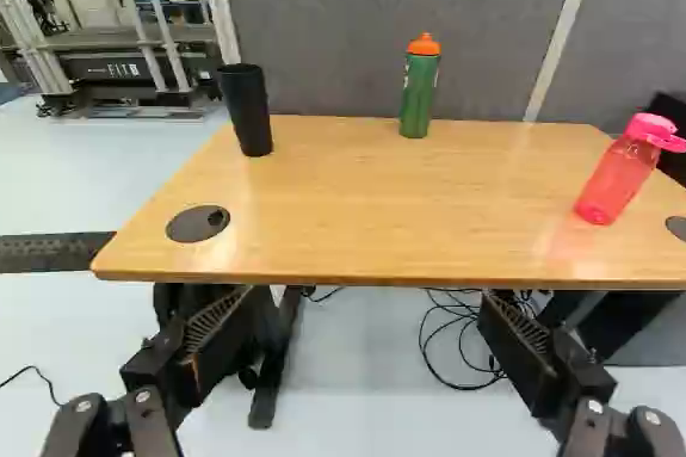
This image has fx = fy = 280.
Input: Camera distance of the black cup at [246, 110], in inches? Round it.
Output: approximately 21 in
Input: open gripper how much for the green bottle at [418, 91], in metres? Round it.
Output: approximately 0.07 m
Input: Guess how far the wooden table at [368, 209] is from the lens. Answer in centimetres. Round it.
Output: approximately 49 cm
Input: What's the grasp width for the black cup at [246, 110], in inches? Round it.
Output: approximately 3 in
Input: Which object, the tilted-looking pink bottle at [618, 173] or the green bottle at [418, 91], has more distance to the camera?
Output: the green bottle
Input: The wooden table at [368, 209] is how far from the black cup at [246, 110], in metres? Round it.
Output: approximately 0.30 m
